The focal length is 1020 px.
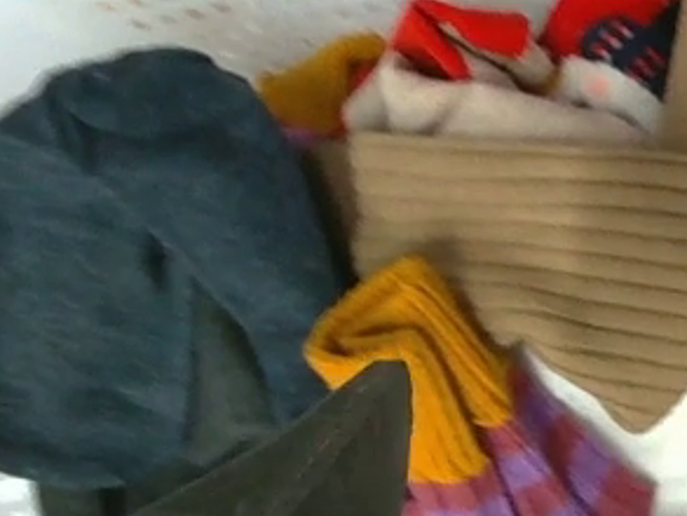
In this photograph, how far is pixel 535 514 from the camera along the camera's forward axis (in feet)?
0.816

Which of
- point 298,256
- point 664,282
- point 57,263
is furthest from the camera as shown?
point 57,263

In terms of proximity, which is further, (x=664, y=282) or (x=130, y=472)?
(x=130, y=472)

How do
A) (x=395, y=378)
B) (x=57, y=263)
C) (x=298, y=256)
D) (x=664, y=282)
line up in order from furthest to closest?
(x=57, y=263), (x=298, y=256), (x=664, y=282), (x=395, y=378)

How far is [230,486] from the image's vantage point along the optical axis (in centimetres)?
10.0

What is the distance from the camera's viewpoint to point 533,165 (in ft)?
0.775

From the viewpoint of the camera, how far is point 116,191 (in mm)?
273

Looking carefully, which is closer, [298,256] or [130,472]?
[298,256]

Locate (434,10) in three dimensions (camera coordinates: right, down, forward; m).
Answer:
(0.023, -0.062, 0.254)

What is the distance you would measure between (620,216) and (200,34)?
0.157m

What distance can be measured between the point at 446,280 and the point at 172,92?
8.6 cm

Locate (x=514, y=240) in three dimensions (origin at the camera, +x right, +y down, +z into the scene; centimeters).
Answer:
(4.2, -0.4, 24.3)

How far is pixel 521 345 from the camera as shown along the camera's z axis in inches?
9.93

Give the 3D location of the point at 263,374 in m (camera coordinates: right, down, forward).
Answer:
(-0.020, 0.031, 0.281)

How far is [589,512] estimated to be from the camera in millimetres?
249

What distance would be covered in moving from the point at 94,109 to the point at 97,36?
6.4 centimetres

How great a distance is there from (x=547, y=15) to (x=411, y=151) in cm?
6.3

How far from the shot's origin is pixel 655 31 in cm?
24.9

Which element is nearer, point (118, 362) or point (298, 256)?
point (298, 256)

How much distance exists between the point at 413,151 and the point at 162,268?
9.6 centimetres

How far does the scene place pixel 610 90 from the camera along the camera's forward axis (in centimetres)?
25.5

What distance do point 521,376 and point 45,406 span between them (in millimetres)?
144

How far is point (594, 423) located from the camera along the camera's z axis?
0.829ft
